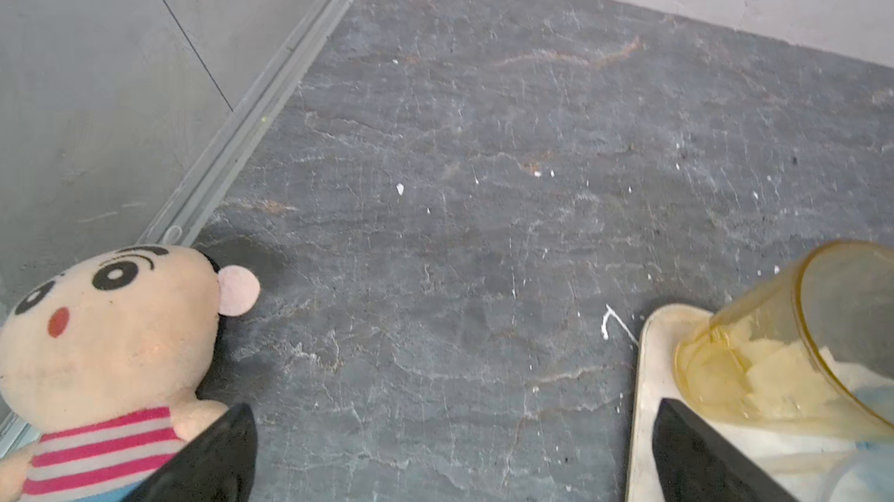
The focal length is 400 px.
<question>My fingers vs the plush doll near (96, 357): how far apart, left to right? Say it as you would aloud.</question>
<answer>Left: eight inches</answer>
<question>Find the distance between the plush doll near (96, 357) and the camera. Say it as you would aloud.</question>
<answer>Eight inches</answer>
